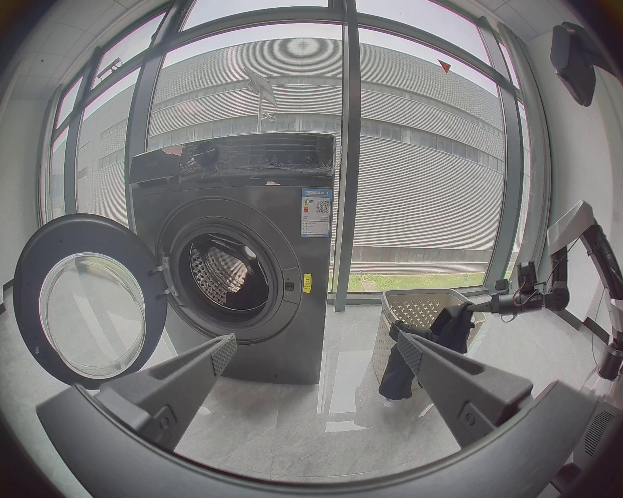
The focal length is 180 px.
1. I need the actual distance from the open washing machine @ (260, 211) to the surface at (265, 346), not the on-screen one. Use cm.
42.1 centimetres
2. What is the distance between the camera and the open washing machine @ (260, 211) (cm)?
38.9 centimetres
3. Length of the straight line joining the surface at (473, 247) and the surface at (361, 124) (cm)?
130.3 centimetres
4. How far away does the surface at (195, 169) sit from the point where this was shot (cm)?
34.6 centimetres
5. For the surface at (464, 226) and the surface at (361, 124), which is farther from the camera?
the surface at (464, 226)
6. The surface at (323, 221) is how far from the camera (cm)?
39.7 centimetres
